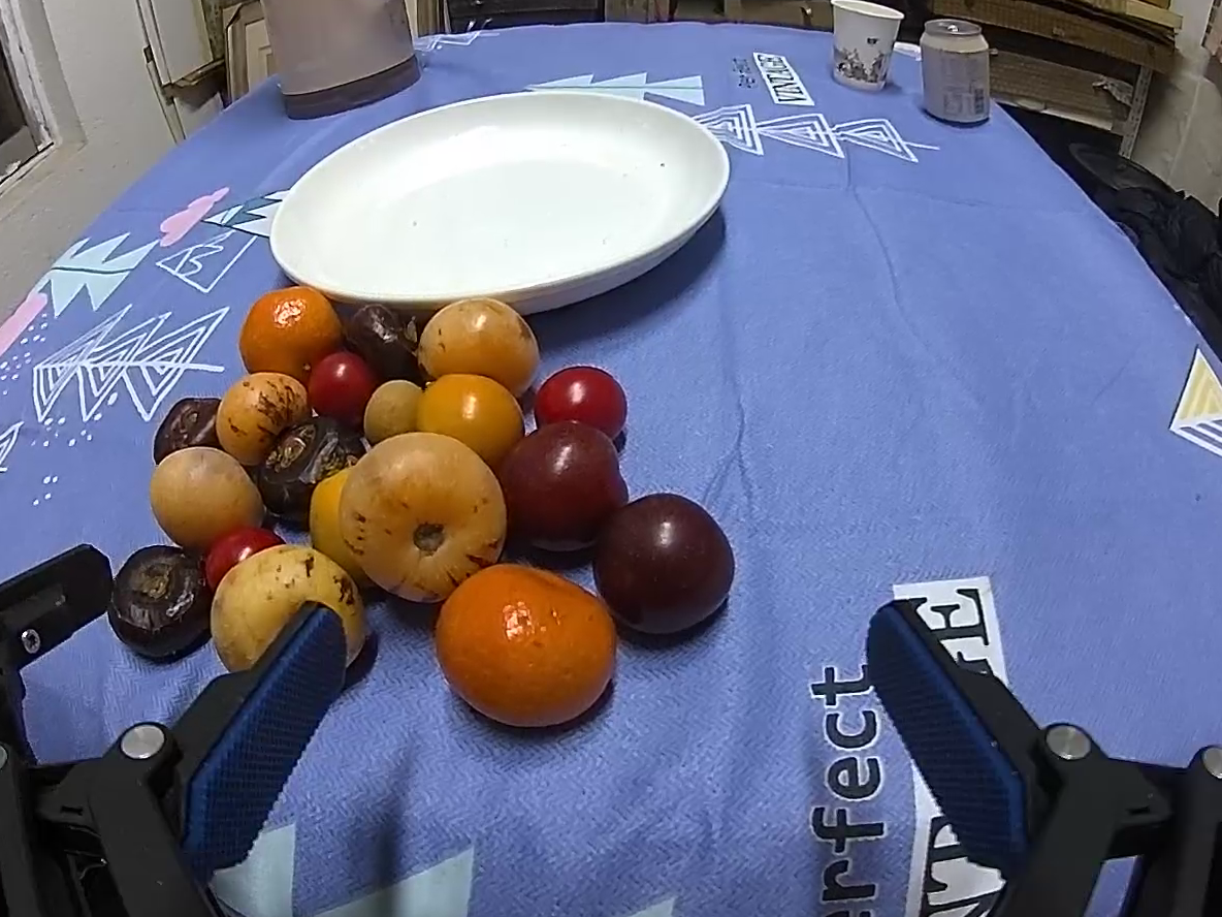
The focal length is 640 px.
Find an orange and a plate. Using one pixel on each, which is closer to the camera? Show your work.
Orange: at (526, 645), depth ≈ 14.3 cm
Plate: at (501, 207), depth ≈ 35.3 cm
Comparison: 14.3 < 35.3
Closer to the camera: orange
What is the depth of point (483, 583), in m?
0.155
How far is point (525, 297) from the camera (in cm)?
24.8
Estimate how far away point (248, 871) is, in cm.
12.8
